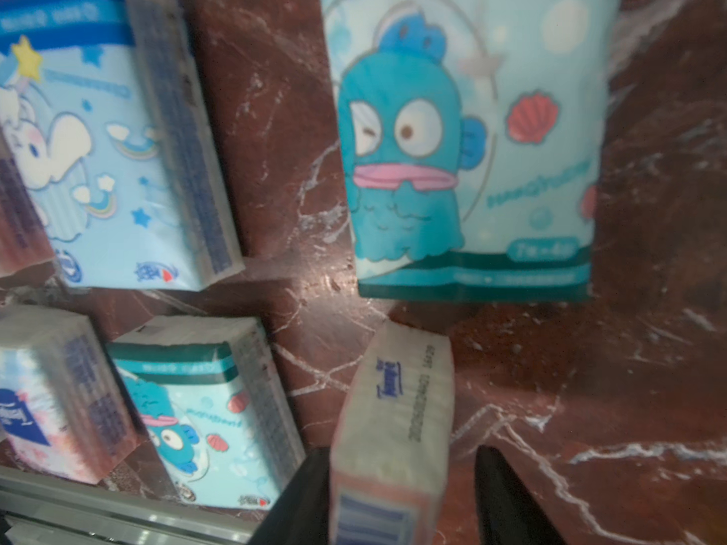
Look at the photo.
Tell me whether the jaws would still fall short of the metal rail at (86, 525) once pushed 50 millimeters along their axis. yes
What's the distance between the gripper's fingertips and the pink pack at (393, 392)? About 2.3 centimeters.
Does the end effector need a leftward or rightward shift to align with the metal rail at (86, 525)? Left, that's it.
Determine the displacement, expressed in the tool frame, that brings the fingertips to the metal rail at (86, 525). It's 23.3 centimeters left, 17.7 centimeters down and 7.8 centimeters forward in the gripper's frame.
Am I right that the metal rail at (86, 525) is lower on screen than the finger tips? Yes.
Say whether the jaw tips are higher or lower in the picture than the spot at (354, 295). In the picture, the jaw tips appear lower than the spot at (354, 295).
